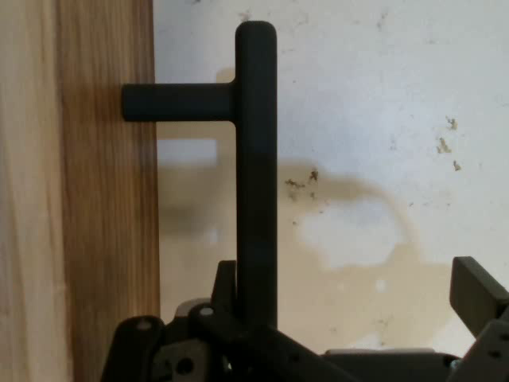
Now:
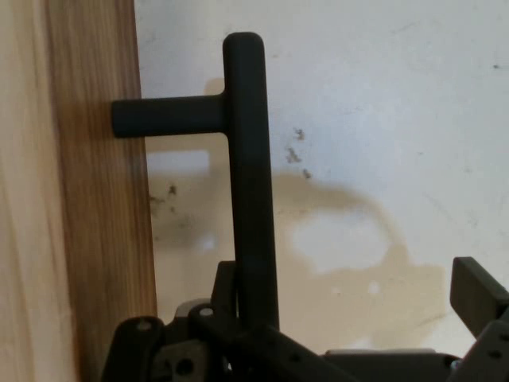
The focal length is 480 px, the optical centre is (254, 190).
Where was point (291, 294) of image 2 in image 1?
[430, 289]
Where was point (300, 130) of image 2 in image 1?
[453, 120]
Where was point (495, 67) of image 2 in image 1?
out of view
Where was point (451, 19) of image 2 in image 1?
out of view
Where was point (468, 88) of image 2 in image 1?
out of view
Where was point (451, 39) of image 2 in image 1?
out of view
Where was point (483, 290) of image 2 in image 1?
on the gripper
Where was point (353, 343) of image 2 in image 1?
hidden
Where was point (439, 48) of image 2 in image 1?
out of view
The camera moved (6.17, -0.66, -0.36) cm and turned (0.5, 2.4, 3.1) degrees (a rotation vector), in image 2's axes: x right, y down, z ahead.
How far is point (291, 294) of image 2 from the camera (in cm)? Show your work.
In image 1: (430, 289)
Lens distortion: small
Corrected for the turn = (430, 289) rotated by (-0.5, -2.4, -3.1) degrees = (413, 283)
Parallax in x = 413 − 291 = 122 px
Pixels from centre = 413 − 254 = 159 px
Depth = (focal length × move right − pixels from centre × move ahead) ÷ parallax = (480 × 6.17 − 159 × (-0.36)) ÷ 122 = (2961.6 − (-57.24)) ÷ 122 = 3018.84 ÷ 122 = 24.7 cm
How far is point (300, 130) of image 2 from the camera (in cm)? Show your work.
In image 1: (453, 120)
Lens distortion: small
Corrected for the turn = (453, 120) rotated by (-0.5, -2.4, -3.1) degrees = (426, 115)
Parallax in x = 426 − 300 = 126 px
Pixels from centre = 426 − 254 = 172 px
Depth = (focal length × move right − pixels from centre × move ahead) ÷ parallax = (480 × 6.17 − 172 × (-0.36)) ÷ 126 = (2961.6 − (-61.92)) ÷ 126 = 3023.52 ÷ 126 = 24.0 cm
